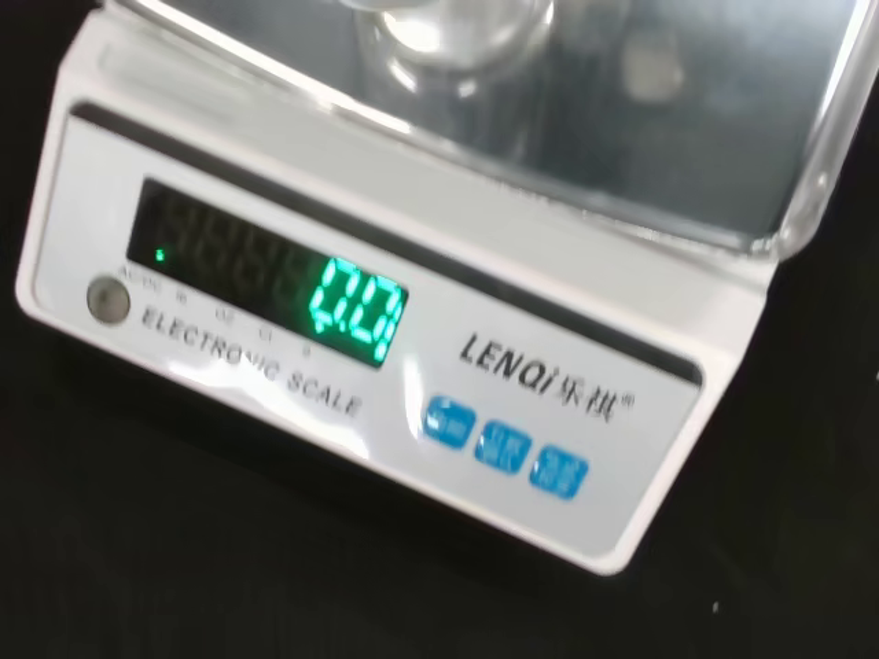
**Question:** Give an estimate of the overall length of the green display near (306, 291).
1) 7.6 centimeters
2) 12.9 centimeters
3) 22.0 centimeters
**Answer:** 1) 7.6 centimeters

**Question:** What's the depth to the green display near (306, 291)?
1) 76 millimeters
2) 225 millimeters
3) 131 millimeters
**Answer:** 2) 225 millimeters

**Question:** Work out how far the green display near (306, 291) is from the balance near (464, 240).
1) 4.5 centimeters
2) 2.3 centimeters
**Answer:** 1) 4.5 centimeters

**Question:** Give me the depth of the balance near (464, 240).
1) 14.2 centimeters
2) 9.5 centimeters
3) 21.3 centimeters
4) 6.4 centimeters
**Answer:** 3) 21.3 centimeters

